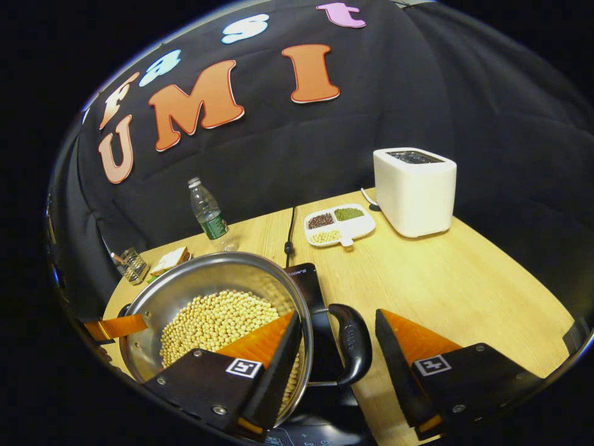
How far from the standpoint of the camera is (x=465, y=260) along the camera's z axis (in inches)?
8.89

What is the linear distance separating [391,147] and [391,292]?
59.3 centimetres

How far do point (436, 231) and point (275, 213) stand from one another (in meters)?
0.47

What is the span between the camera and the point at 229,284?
247mm

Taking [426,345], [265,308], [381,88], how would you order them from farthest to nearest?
[381,88] → [265,308] → [426,345]

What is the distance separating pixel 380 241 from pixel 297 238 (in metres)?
0.19

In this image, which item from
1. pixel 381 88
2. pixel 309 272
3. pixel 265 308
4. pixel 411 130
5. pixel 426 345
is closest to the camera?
pixel 426 345

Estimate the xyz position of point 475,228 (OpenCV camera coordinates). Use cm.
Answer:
(72.7, 1.7, 56.9)

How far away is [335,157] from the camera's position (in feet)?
2.05

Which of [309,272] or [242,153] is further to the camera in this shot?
[242,153]

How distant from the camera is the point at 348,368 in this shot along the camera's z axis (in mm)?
90

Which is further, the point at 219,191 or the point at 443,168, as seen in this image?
the point at 219,191

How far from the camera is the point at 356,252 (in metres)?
0.35

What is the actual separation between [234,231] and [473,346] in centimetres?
63.5

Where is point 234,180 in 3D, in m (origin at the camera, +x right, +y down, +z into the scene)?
(-0.218, -0.164, 0.646)

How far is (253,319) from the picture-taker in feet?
0.66

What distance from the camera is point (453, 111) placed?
460 mm

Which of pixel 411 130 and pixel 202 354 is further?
pixel 411 130

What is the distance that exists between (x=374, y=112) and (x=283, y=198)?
46.8 centimetres

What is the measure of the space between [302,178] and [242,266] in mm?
496

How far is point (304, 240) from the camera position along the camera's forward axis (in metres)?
0.45

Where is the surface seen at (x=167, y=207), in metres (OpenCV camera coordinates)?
(-0.530, -0.073, 0.666)

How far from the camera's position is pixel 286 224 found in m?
0.54
